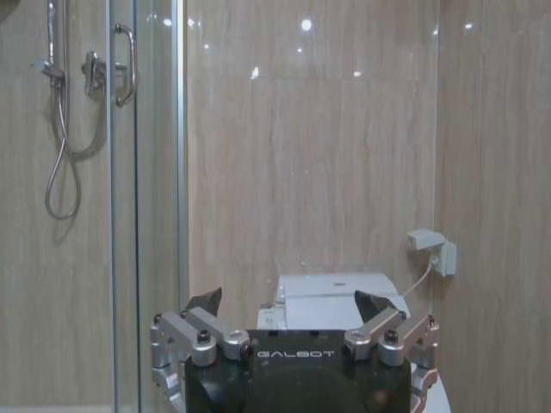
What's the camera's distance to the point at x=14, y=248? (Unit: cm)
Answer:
around 104 centimeters
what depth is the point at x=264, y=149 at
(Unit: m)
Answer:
around 1.14 meters
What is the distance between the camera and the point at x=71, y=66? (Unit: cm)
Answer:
around 100 centimeters
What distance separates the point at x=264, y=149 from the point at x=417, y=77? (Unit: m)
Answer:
around 0.68 meters
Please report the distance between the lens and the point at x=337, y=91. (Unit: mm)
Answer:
around 1141 millimeters
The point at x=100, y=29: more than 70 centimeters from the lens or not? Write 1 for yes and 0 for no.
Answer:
1
